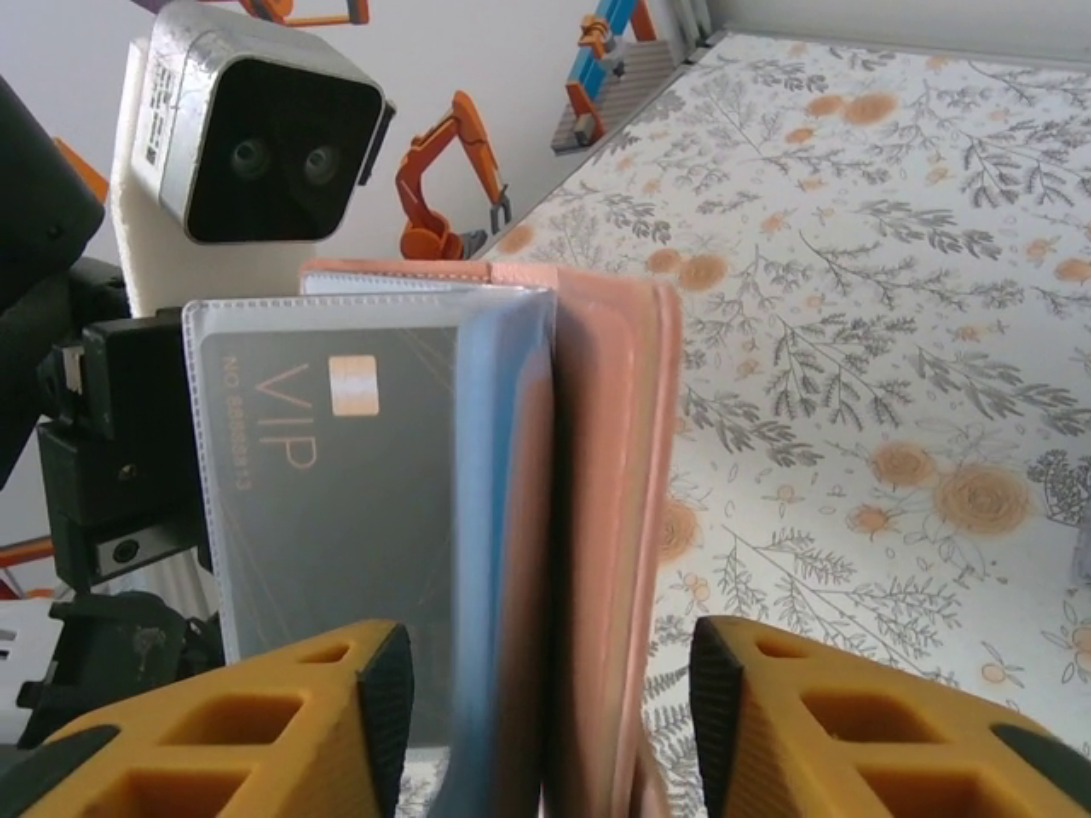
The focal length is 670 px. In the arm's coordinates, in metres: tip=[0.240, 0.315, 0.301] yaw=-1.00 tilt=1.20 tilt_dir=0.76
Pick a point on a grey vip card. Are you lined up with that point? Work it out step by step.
Grey vip card: pixel (324, 495)
Spot straight below the gripper: (551, 652)
Gap right in the picture ≈ -0.040 m
Gap up in the picture ≈ 0.032 m
Picture right, in the arm's axes = (cos(yaw), sin(yaw)) = (cos(-1.00), sin(-1.00)) = (0.540, -0.841)
Picture up, in the arm's axes = (-sin(yaw), cos(yaw)) = (0.841, 0.540)
Move = gap right × picture right + gap up × picture up = -0.040 × (0.540, -0.841) + 0.032 × (0.841, 0.540) = (0.005, 0.051) m
Target = tip + move = (0.240, 0.315) + (0.005, 0.051) = (0.245, 0.366) m
Length of the move = √(0.005² + 0.051²) = 0.051 m
Lined up (within 0.02 m)? 0.051 ≥ 0.02, so no
